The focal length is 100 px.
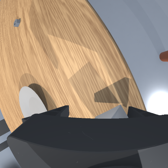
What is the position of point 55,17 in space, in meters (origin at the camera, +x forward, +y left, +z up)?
(0.175, 0.063, 0.139)

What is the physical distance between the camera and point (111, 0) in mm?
802

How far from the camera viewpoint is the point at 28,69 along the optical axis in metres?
0.253

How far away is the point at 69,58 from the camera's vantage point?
0.178 m

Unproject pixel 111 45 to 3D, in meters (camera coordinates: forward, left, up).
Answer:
(0.138, -0.040, 0.057)

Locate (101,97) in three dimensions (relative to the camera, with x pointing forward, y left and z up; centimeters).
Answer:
(16.5, -2.8, -2.2)

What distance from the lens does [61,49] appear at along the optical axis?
0.183 meters

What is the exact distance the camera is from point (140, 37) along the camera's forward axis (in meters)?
0.780

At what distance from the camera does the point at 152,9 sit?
63.4 cm

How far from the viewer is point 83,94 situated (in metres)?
0.180

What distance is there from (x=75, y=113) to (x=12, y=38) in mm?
348

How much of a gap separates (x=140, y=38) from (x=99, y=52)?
0.895m

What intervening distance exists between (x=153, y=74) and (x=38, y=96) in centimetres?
95.6

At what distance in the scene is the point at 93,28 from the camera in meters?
0.144

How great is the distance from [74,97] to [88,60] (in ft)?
0.250

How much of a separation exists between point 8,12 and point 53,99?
469mm

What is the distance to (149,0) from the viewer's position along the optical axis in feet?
2.003
